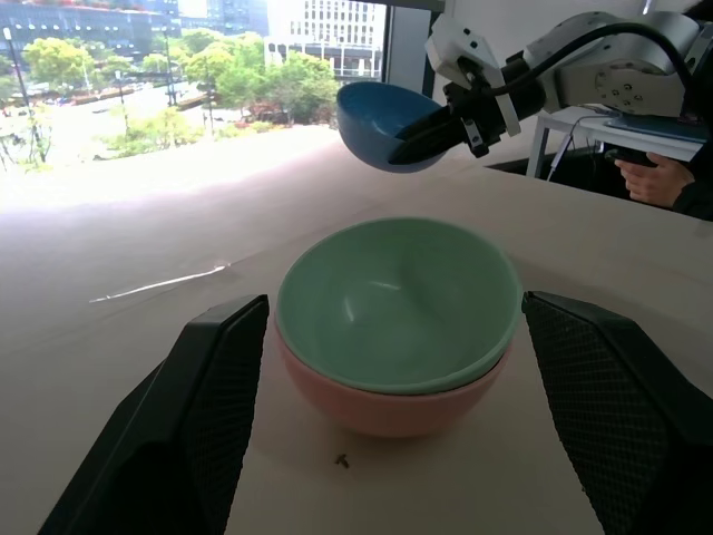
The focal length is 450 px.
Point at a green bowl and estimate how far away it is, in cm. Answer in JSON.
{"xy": [402, 305], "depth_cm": 28.3}
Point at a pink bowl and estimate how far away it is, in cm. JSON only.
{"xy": [370, 412], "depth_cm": 19.6}
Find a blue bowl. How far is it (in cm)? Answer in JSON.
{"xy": [384, 108], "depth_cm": 43.9}
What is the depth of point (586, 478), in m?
0.076
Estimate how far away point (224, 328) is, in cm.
7.8
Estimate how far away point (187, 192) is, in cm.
52.6
